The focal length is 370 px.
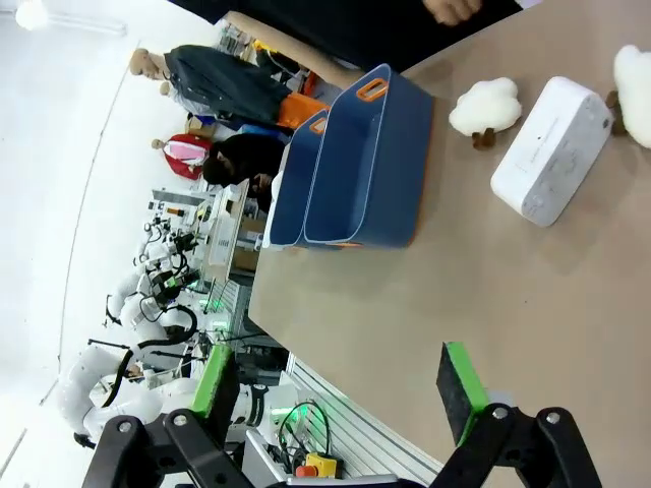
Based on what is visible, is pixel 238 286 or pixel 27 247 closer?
pixel 238 286

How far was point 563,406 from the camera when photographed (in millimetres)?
265

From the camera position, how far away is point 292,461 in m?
0.953

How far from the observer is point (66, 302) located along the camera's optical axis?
3.927 m

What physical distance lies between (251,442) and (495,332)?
109.3 centimetres

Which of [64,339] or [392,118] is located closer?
[392,118]

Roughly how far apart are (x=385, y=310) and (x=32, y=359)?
520.8 cm

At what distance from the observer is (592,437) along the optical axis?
0.748ft

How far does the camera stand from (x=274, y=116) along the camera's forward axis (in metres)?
2.018

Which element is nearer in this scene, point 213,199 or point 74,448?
point 213,199

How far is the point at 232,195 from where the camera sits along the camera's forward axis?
206.9 centimetres

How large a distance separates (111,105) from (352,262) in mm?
4613

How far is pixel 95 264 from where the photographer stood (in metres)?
4.113

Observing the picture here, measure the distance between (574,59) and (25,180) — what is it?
502.7 centimetres

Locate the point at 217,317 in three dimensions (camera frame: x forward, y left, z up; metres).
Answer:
(2.118, 0.652, -0.398)

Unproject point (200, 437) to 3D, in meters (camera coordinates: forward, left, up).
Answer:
(0.084, 0.033, -0.049)

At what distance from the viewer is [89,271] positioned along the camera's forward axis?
4076mm
